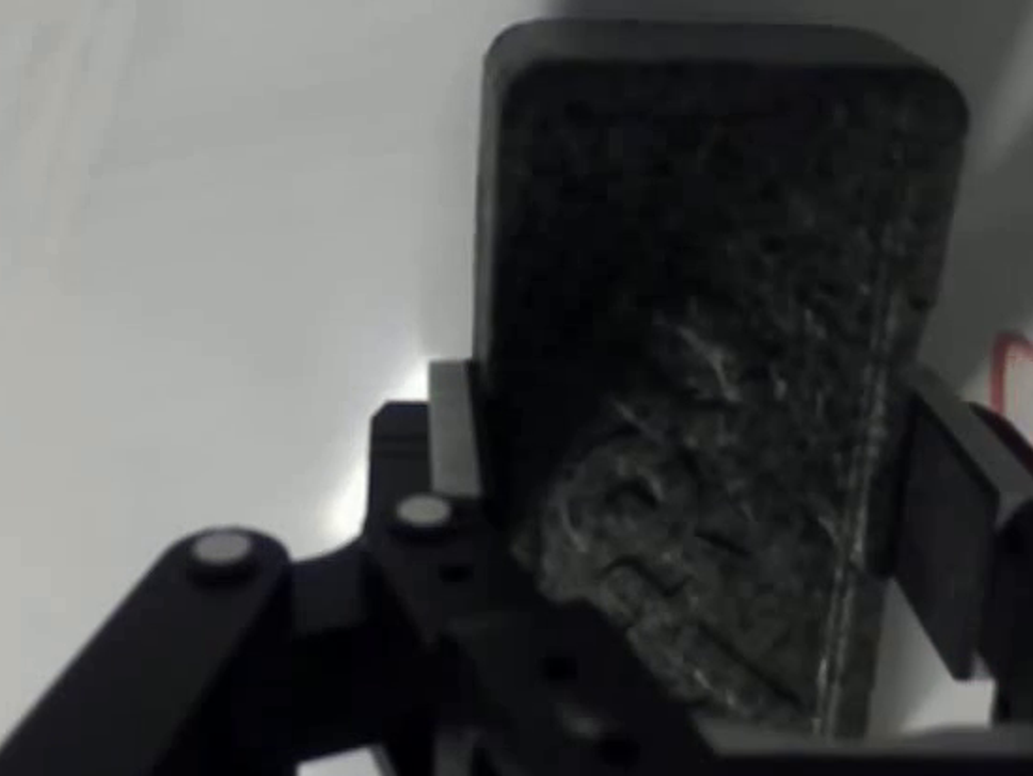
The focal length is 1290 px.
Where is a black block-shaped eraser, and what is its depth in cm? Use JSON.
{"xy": [725, 225], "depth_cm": 14.1}
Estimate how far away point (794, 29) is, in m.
0.159
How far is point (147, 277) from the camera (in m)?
0.190
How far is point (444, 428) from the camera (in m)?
0.146
